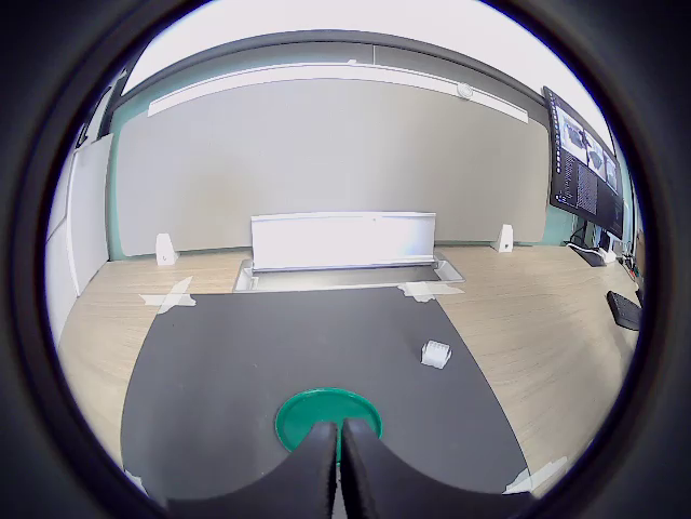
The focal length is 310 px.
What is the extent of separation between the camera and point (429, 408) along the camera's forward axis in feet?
0.780

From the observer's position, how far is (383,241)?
0.520 meters

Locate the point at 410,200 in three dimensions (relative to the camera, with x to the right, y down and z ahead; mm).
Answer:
(107, -116, 511)

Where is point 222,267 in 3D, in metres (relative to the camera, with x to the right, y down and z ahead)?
(-0.212, -0.001, 0.481)

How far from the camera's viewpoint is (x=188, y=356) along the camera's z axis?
0.915ft

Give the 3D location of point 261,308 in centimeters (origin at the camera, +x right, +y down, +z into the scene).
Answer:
(-11.0, 5.2, 37.6)

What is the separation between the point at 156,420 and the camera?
0.180 metres

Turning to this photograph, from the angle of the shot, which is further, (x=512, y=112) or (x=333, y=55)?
(x=512, y=112)

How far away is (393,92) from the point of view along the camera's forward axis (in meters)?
0.415

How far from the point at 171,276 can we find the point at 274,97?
350mm

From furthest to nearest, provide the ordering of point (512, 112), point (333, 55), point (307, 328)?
point (512, 112) > point (333, 55) > point (307, 328)

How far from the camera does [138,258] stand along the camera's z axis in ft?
1.663

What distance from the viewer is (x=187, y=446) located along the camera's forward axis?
168mm

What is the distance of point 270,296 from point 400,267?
23.2cm

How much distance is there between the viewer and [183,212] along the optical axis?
0.462 meters

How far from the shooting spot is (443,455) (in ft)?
0.603

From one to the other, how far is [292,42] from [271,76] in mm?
84

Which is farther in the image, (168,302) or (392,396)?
(168,302)

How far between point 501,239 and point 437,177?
0.654 feet

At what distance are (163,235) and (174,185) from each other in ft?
0.333

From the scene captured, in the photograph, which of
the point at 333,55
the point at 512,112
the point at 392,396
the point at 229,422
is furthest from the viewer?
the point at 512,112

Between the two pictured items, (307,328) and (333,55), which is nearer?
(307,328)

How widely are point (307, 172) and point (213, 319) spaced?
0.270 meters
